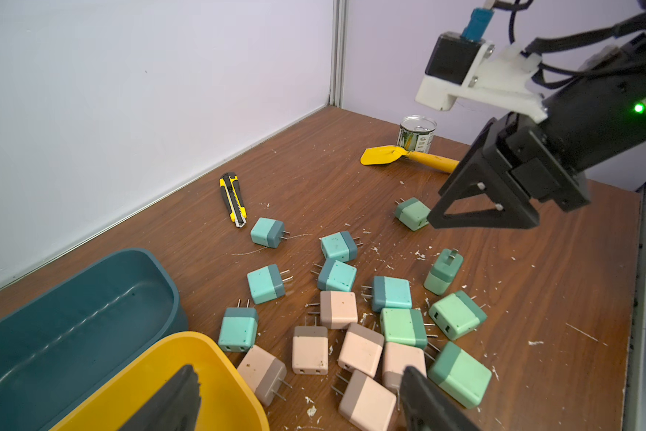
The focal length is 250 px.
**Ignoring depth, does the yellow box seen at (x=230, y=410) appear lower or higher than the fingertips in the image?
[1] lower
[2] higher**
[1] lower

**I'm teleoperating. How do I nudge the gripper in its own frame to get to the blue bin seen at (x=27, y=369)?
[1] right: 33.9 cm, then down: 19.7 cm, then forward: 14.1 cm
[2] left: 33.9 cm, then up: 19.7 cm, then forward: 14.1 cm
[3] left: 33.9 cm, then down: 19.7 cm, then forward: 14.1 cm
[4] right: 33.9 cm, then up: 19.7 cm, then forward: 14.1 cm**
[3] left: 33.9 cm, then down: 19.7 cm, then forward: 14.1 cm

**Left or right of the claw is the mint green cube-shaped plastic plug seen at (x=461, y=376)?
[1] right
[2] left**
[1] right

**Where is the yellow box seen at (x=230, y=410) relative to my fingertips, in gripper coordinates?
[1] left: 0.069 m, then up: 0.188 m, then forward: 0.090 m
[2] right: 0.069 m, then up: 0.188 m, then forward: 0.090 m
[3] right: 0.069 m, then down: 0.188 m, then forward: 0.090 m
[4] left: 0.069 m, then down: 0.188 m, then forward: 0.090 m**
[4] left: 0.069 m, then down: 0.188 m, then forward: 0.090 m

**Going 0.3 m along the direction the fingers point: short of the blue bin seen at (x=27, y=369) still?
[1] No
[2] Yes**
[1] No

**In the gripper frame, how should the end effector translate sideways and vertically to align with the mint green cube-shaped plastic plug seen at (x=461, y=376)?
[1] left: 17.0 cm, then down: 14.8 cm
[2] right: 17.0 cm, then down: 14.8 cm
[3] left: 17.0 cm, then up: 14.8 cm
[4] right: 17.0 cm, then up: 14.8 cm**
[2] right: 17.0 cm, then down: 14.8 cm

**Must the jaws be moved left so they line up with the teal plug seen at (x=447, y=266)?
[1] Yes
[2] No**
[2] No

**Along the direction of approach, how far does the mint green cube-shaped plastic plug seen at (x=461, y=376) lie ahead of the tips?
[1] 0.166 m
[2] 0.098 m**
[2] 0.098 m

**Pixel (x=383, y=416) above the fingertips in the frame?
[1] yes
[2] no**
[2] no

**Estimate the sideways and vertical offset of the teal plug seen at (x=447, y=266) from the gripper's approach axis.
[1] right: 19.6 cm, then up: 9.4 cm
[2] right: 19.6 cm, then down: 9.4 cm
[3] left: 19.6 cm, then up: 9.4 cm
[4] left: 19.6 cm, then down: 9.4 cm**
[2] right: 19.6 cm, then down: 9.4 cm

